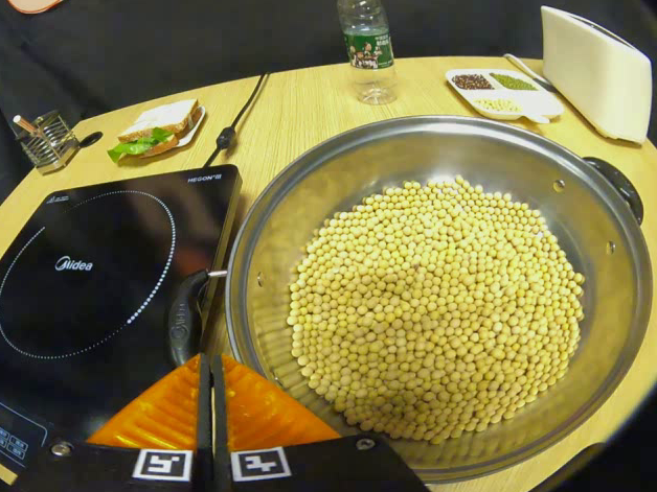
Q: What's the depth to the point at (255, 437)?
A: Roughly 8.8cm from the viewpoint.
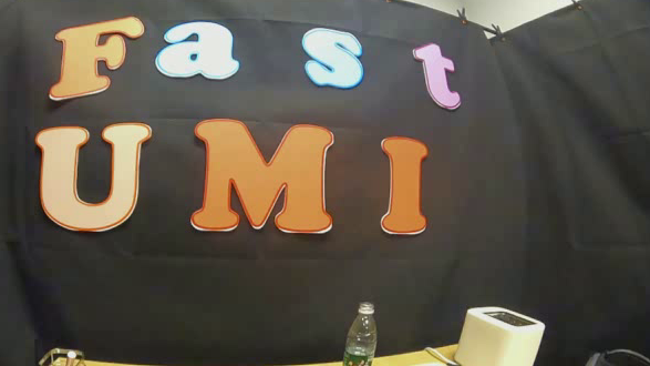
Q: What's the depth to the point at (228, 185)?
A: Roughly 88.6cm from the viewpoint.
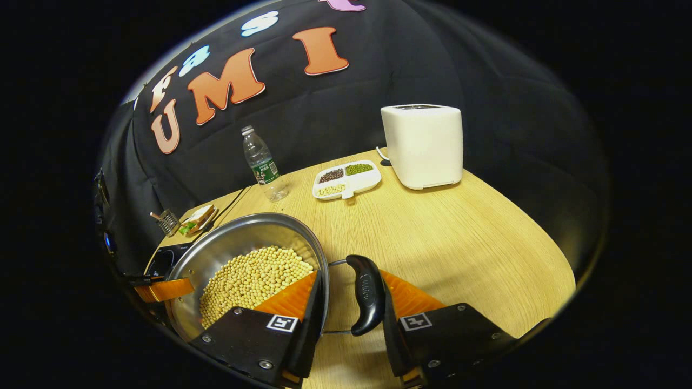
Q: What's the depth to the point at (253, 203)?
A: Roughly 45.2cm from the viewpoint.
